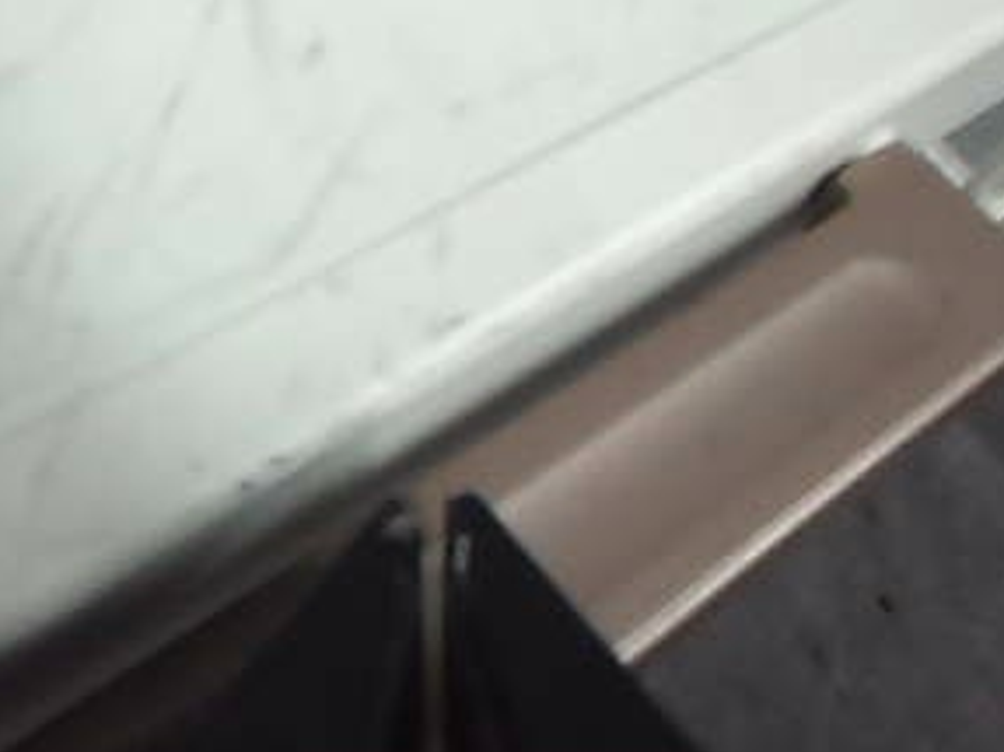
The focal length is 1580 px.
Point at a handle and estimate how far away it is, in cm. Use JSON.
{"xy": [778, 393], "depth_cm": 15.5}
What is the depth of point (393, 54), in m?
0.150
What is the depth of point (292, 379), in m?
0.128
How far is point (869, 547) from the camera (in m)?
0.375
